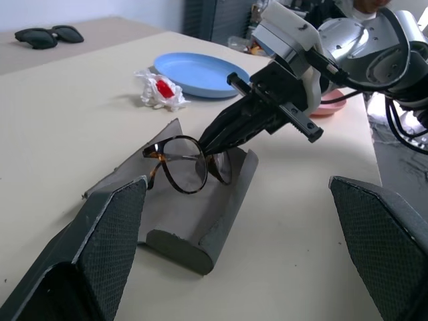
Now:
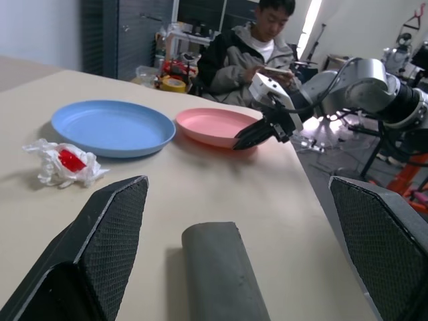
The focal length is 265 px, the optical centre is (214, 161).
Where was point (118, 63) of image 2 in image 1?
[212, 31]
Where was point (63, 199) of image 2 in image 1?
[155, 115]
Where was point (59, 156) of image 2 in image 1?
[156, 84]
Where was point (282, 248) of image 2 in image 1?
[324, 182]
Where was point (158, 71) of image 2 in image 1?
[248, 42]
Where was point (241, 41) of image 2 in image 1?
[341, 12]
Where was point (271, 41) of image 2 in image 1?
[375, 12]
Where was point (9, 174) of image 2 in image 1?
[122, 94]
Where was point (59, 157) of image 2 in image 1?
[156, 84]
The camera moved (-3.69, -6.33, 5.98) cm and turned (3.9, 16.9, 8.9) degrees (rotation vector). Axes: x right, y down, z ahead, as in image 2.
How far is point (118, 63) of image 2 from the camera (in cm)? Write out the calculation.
In image 1: (212, 31)
Lens distortion: small
Corrected for the turn = (212, 31) rotated by (-3.9, -16.9, -8.9) degrees = (113, 54)
Parallax in y = 54 - 63 = -9 px, too small to triangulate
Depth ≈ 108.7 cm
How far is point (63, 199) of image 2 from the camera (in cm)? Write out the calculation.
In image 1: (155, 115)
Lens distortion: small
Corrected for the turn = (155, 115) rotated by (-3.9, -16.9, -8.9) degrees = (60, 146)
Parallax in y = 146 - 199 = -53 px
Pixels from centre = 146 - 161 = -15 px
Depth = (focal length · move down - pixels from centre · move ahead) / parallax = (265 · (-6.33) - (-15) · 5.98) / (-53) = (-1677.45 - (-89.7)) / (-53) = -1587.75 / (-53) = 30.0 cm
